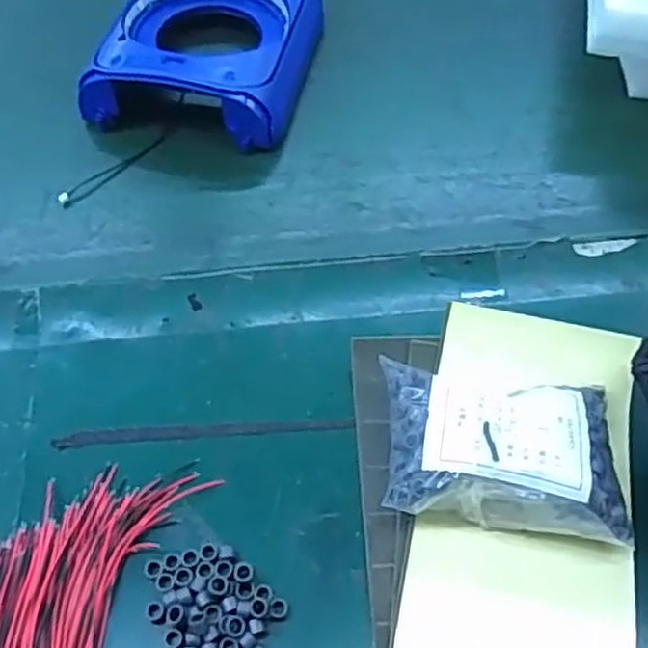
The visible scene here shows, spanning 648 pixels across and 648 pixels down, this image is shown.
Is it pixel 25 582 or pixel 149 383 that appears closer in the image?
pixel 25 582

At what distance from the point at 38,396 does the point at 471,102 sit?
43.4 centimetres

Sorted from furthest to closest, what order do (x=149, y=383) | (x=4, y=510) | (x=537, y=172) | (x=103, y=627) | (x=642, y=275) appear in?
(x=537, y=172), (x=642, y=275), (x=149, y=383), (x=4, y=510), (x=103, y=627)

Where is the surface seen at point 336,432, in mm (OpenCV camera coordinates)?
(7, 67, 450)

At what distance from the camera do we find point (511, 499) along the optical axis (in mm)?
383

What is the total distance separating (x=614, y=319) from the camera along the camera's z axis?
19.97 inches

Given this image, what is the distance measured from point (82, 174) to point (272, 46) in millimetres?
191

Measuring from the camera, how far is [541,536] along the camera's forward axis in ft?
1.349

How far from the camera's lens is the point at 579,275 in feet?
1.717

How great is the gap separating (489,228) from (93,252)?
0.299 meters

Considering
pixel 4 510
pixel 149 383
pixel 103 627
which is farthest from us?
pixel 149 383

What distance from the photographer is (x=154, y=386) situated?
47.1cm

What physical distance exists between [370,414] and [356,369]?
0.103 feet

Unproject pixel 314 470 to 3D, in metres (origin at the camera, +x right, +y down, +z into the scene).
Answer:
(-0.006, 0.088, 0.437)

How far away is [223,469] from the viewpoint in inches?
17.21

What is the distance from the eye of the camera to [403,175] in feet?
1.940

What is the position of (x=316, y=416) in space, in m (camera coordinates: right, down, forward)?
(-0.005, 0.058, 0.458)

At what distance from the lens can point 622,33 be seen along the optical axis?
0.572 m

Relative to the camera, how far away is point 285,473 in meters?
0.436

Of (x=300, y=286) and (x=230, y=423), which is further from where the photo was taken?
(x=300, y=286)

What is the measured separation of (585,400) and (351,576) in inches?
6.53

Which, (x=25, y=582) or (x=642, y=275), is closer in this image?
(x=25, y=582)

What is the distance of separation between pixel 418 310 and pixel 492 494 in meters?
0.160
